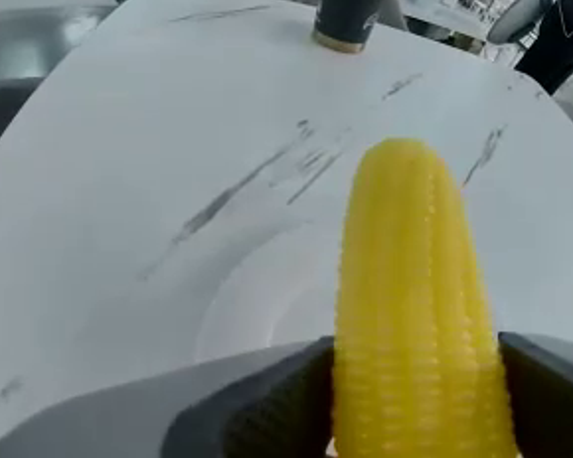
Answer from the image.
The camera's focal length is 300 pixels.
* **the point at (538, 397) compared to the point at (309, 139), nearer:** the point at (538, 397)
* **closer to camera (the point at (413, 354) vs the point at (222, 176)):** the point at (413, 354)
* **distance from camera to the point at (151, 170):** 19.0 cm
